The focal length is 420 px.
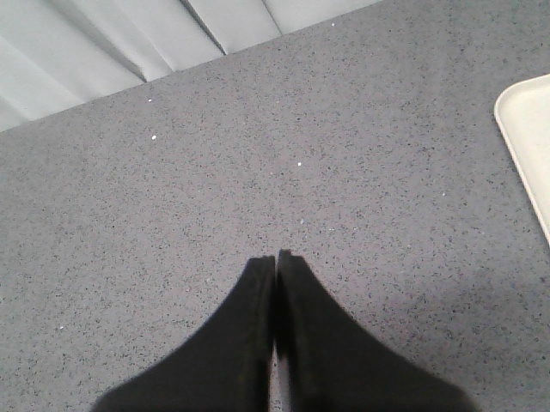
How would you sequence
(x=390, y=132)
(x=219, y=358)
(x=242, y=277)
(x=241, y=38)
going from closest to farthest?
(x=219, y=358)
(x=242, y=277)
(x=390, y=132)
(x=241, y=38)

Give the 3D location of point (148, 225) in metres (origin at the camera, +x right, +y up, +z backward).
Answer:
(-0.160, -0.048, -0.529)

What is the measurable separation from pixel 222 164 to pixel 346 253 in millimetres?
204

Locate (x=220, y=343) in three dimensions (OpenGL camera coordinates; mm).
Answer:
(-9, -26, -70)

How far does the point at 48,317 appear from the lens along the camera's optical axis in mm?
515

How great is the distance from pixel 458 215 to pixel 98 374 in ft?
1.32

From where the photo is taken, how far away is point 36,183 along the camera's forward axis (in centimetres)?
65.1

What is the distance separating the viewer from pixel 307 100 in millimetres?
534

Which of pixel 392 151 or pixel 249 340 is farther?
pixel 392 151

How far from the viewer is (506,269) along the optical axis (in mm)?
359

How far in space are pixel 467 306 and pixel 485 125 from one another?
0.19 m

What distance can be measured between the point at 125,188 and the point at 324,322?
543 mm

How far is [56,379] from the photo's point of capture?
0.47m

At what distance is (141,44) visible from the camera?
61.3 centimetres

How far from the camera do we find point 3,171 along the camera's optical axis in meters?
0.70

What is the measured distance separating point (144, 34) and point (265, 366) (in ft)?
1.98

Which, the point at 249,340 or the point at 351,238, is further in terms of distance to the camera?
the point at 351,238

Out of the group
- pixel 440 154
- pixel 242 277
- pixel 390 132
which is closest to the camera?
pixel 242 277

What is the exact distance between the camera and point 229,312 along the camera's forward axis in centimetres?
8.2

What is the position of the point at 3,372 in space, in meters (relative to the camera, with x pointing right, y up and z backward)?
(-0.321, -0.220, -0.499)

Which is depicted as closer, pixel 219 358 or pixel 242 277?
pixel 219 358

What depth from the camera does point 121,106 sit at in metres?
0.67

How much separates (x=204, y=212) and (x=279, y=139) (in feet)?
0.42
